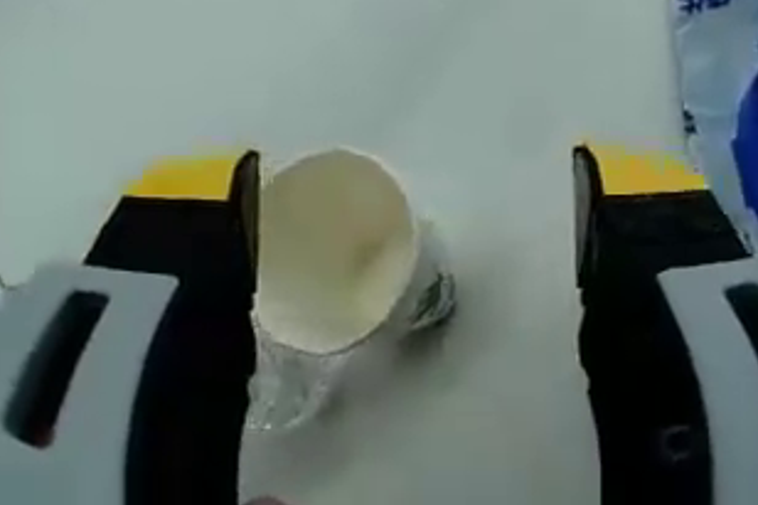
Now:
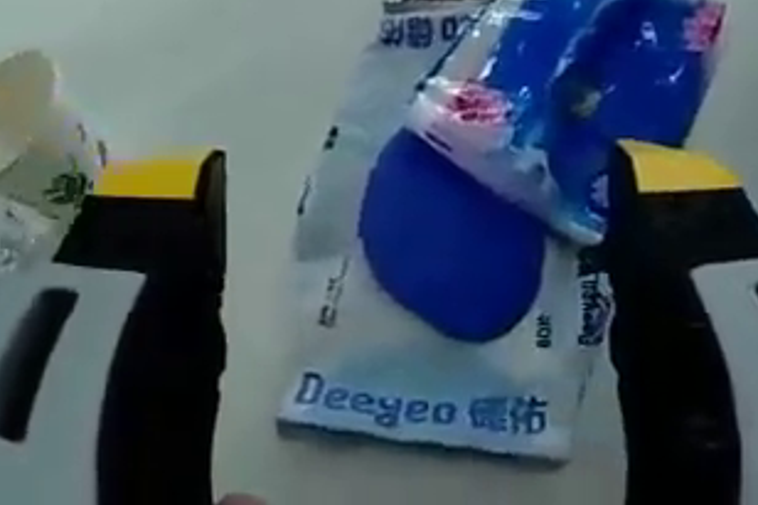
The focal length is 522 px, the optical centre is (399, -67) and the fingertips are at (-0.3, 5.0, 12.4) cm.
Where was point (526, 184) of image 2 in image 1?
out of view
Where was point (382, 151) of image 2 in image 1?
[738, 118]
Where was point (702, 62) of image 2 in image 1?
out of view
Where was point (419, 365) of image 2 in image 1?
out of view
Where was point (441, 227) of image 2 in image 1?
out of view
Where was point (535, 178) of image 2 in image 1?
out of view
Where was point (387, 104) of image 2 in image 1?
[723, 72]
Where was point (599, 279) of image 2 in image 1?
out of view
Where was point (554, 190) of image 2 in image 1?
out of view
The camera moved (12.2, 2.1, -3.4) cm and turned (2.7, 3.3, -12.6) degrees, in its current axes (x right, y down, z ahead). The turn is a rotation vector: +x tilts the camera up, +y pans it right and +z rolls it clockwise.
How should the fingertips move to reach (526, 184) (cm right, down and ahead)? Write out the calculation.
Match in image 1: out of view, so can't triangulate
Depth ≈ 17.7 cm
Right of the camera ≈ 4.8 cm
Down from the camera ≈ 9.4 cm
Offset = (right, down, depth) − fingertips = (4.8, 9.4, 17.7) − (-0.3, 5.0, 12.4) = (5.1, 4.4, 5.3) cm
Would closing now pinch that exact spot? no
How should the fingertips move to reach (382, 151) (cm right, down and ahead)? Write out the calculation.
Match in image 1: (738, 118)
Lens distortion: too large to triangulate
Depth ≈ 21.8 cm
Right of the camera ≈ -0.7 cm
Down from the camera ≈ 9.7 cm
Offset = (right, down, depth) − fingertips = (-0.7, 9.7, 21.8) − (-0.3, 5.0, 12.4) = (-0.4, 4.7, 9.4) cm
Would closing now pinch that exact spot? no
